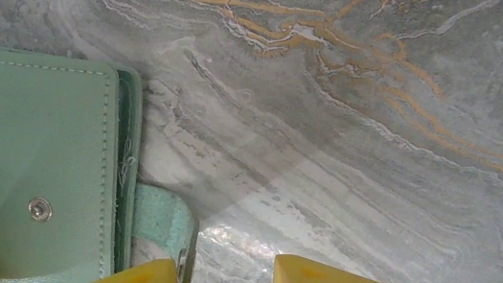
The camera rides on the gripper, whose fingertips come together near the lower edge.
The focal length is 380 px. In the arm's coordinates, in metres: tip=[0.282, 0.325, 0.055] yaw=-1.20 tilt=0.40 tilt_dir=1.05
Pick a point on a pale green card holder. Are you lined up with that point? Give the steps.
Pale green card holder: pixel (49, 204)
Where the gripper would land: (253, 220)
Gap right in the image ≈ -0.065 m
Gap up in the image ≈ 0.008 m
Image right, in the arm's axes = (cos(yaw), sin(yaw)) = (cos(-1.20), sin(-1.20)) = (0.362, -0.932)
Image up, in the arm's axes = (-sin(yaw), cos(yaw)) = (0.932, 0.362)
Move = gap right * image right + gap up * image up = -0.065 * (0.362, -0.932) + 0.008 * (0.932, 0.362) = (-0.016, 0.063) m
Goal = tip + move = (0.282, 0.325) + (-0.016, 0.063) = (0.266, 0.388) m
Length of the move = sqrt((-0.016)^2 + 0.063^2) = 0.065 m
Lined up (within 0.02 m)? 0.065 >= 0.02, so no
